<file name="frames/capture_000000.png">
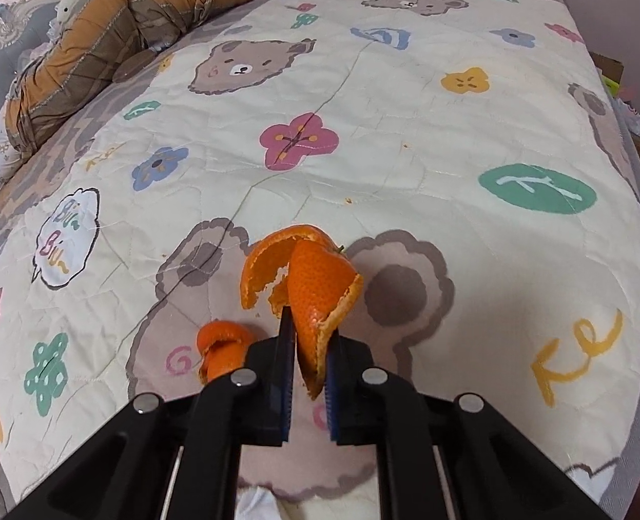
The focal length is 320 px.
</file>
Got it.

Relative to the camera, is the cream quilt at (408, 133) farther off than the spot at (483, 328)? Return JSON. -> {"answer": true}
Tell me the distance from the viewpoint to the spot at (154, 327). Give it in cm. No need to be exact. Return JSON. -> {"answer_cm": 22}
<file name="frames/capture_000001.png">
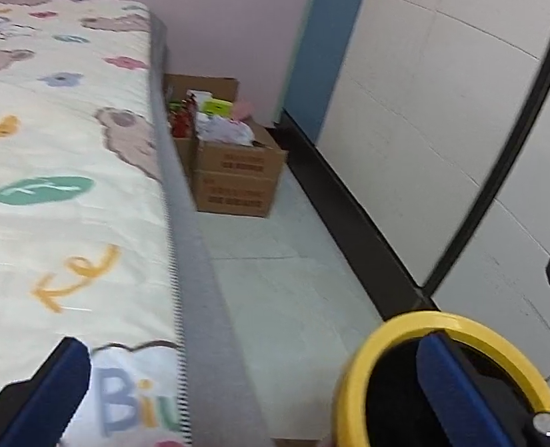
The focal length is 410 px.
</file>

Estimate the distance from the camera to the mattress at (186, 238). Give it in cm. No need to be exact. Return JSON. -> {"answer_cm": 40}
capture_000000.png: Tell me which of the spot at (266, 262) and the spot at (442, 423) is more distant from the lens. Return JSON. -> {"answer": "spot at (266, 262)"}
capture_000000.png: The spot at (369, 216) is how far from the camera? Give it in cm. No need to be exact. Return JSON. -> {"answer_cm": 22}
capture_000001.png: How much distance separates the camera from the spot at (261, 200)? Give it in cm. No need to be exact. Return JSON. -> {"answer_cm": 139}
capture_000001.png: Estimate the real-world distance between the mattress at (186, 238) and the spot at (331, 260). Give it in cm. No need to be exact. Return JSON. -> {"answer_cm": 99}
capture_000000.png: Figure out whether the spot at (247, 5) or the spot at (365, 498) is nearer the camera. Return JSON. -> {"answer": "spot at (365, 498)"}
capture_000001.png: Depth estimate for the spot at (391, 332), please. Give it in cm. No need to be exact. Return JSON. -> {"answer_cm": 38}
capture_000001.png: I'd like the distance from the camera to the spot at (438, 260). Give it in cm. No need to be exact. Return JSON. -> {"answer_cm": 96}
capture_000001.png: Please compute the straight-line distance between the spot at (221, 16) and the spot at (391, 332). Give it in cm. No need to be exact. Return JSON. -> {"answer_cm": 148}
